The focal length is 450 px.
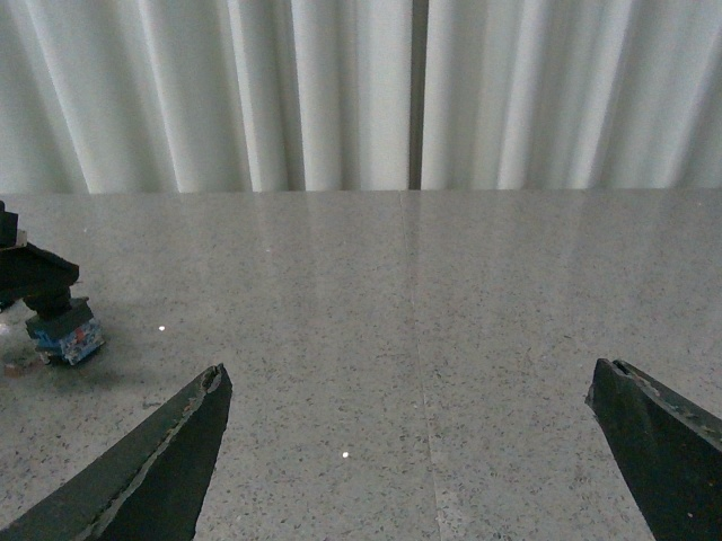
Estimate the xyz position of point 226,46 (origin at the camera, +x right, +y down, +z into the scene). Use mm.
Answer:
(-190, -323, 626)

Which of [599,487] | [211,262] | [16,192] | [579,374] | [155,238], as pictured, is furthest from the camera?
[16,192]

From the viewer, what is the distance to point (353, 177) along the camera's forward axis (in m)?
0.719

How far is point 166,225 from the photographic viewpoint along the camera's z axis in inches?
22.79

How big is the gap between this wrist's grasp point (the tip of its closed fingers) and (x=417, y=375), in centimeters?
24.2

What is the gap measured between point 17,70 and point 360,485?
0.757m

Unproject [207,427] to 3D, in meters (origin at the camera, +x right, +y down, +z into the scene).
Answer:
(-0.030, 0.029, 0.087)

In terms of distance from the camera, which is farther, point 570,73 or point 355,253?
point 570,73

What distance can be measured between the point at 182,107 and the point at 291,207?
219mm

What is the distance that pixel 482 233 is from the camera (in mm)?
548

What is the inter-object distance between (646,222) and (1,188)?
94.6cm

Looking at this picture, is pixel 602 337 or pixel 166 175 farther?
pixel 166 175

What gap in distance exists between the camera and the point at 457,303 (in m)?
0.416

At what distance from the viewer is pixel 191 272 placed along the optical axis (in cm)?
47.2

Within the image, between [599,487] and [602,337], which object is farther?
[602,337]

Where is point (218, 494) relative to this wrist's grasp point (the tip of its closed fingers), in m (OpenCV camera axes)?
(-0.089, 0.101, 0.152)

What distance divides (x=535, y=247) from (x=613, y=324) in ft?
0.495

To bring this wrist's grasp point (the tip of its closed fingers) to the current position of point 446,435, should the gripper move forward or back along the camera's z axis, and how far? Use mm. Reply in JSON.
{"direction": "forward", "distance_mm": 185}

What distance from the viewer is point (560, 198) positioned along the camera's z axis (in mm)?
648

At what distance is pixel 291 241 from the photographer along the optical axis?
0.535 meters

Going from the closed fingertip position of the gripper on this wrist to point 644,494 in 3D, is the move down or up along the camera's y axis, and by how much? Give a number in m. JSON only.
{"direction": "down", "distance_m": 0.019}

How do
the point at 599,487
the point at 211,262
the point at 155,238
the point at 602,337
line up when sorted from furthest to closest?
1. the point at 155,238
2. the point at 211,262
3. the point at 602,337
4. the point at 599,487

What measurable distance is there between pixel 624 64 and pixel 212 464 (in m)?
0.714

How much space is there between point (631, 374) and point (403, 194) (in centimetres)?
59.6

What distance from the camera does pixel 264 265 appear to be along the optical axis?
1.592ft

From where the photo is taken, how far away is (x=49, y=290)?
307 millimetres

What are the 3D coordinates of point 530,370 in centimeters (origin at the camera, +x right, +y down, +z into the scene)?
(12.8, 7.1, 33.8)
